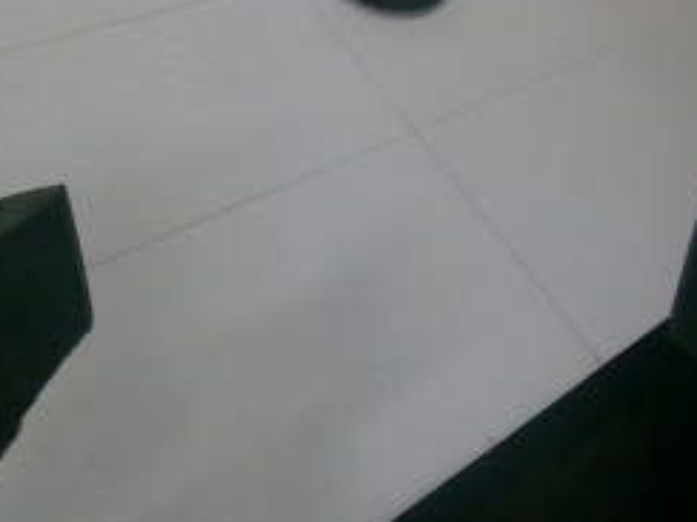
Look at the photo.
- Estimate the distance from the camera to the spot at pixel (44, 426). (in cm) Tell me briefly.
- Looks like 16.0cm.
- Is it the spot at pixel (232, 397) or the spot at pixel (444, 104) that's farther from the camera? Tell me briefly.
- Looks like the spot at pixel (444, 104).
- How far back from the lens is the spot at pixel (484, 164)? (in cm) Tell me briefly.
- I'd say 23.8cm.
- Checking: how far is the spot at pixel (44, 426) from the spot at pixel (267, 375)? (in cm) Tell me briefly.
- It comes to 6.0cm.
